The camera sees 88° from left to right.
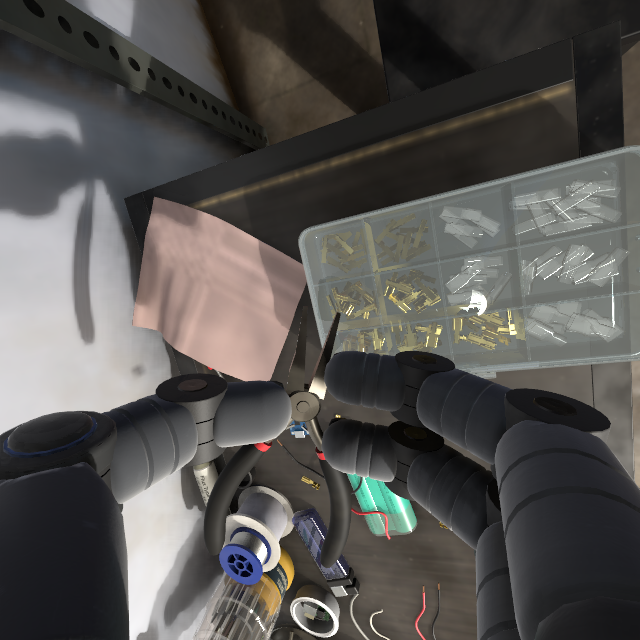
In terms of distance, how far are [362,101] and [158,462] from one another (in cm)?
54.0

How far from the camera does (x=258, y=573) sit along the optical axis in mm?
243

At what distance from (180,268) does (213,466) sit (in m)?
0.173

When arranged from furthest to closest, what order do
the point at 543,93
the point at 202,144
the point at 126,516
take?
the point at 202,144, the point at 126,516, the point at 543,93

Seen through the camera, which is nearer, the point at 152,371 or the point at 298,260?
the point at 298,260

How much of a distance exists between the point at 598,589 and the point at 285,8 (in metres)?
0.662

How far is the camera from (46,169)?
0.734ft

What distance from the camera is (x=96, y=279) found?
0.242m

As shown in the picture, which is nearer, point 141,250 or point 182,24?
point 141,250

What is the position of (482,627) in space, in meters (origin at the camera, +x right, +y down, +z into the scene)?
(0.035, 0.066, 0.070)

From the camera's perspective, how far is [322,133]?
20.0cm

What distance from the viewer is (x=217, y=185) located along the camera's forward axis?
0.228 metres

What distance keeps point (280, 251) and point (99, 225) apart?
5.74 inches

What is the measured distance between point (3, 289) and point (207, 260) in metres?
0.116

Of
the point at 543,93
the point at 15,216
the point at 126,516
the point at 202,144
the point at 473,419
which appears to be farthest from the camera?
the point at 202,144

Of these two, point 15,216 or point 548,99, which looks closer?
point 548,99

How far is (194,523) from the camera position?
0.292 metres

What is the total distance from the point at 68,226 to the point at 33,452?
0.697ft

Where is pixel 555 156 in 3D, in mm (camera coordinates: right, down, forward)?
(122, -85, 170)

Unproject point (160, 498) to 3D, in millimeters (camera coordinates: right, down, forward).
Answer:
(-128, 143, 263)

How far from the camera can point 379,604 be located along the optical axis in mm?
283

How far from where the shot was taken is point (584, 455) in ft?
0.214

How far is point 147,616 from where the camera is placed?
0.781 feet
